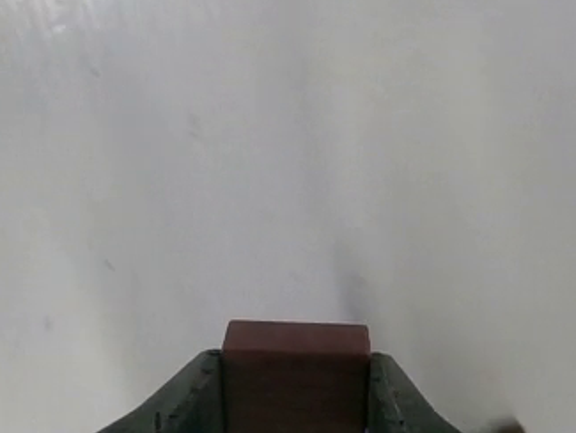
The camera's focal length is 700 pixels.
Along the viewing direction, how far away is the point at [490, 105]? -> About 228 mm
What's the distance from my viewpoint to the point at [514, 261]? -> About 245 mm
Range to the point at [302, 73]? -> About 225 mm
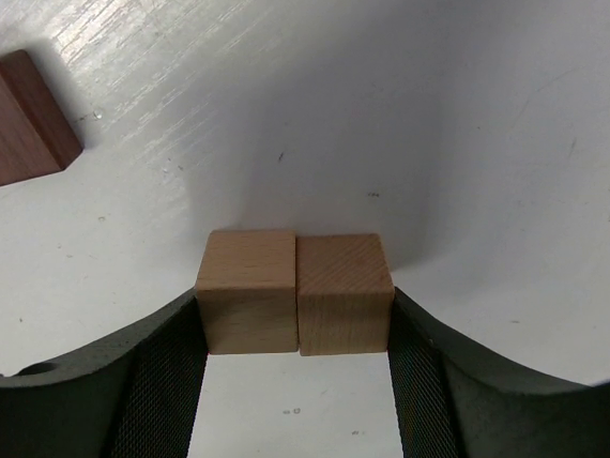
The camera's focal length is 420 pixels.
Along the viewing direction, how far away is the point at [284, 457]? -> About 234 mm
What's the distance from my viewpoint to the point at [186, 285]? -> About 159 mm
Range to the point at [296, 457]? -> About 234 mm
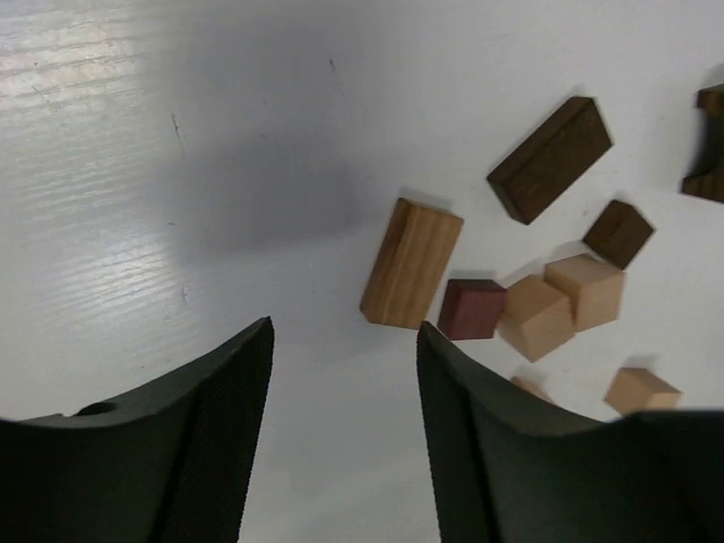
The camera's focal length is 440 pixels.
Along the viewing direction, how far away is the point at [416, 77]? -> About 185 mm
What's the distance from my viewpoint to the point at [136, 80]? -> About 153 mm
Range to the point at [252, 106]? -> About 169 mm
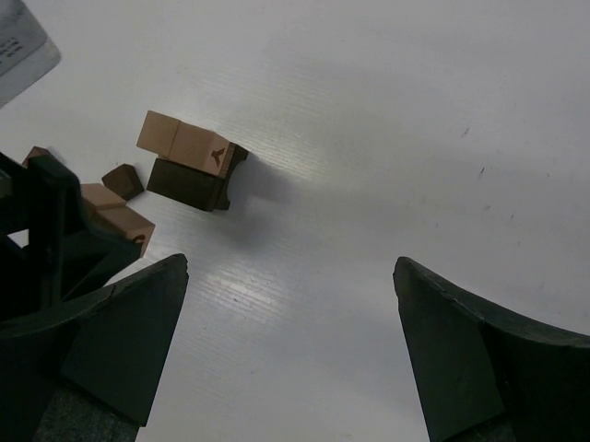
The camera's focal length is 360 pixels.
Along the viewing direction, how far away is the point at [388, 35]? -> About 314 mm
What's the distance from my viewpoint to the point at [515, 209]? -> About 290 mm
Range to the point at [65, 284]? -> About 198 mm
